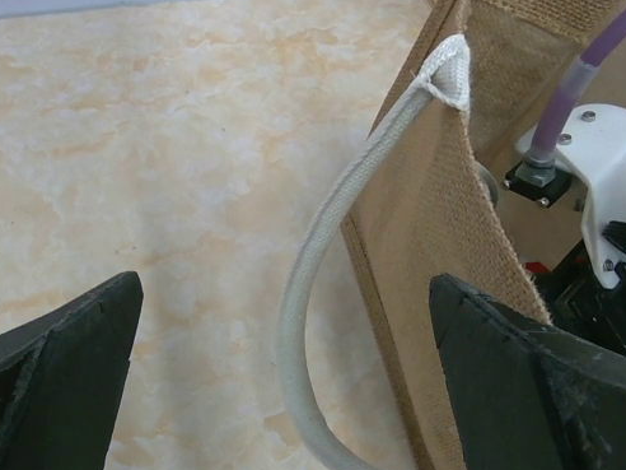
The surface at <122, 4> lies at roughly 0.532 m from the camera.
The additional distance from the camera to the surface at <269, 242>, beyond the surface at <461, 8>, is 0.219 m.
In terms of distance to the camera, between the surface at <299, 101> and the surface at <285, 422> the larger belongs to the surface at <299, 101>.
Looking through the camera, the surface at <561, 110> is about 0.222 m away.
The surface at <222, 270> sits 0.405 m from the camera.
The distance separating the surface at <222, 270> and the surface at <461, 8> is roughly 0.272 m.
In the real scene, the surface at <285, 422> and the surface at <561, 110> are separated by 0.268 m, point to point.
